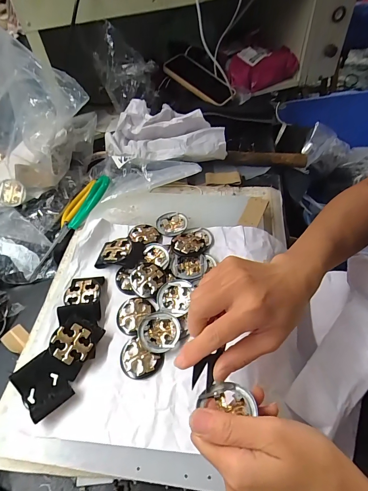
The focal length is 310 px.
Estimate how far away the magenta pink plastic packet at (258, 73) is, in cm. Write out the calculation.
Edges: (228, 79), (293, 52)
Physical span ≈ 16.3 cm
Span in pixels = √((293 - 228)² + (79 - 52)²) = 70 px
Distance from the camera = focal length · physical span / span in pixels = 310 · 16.3 / 70 = 72.2 cm
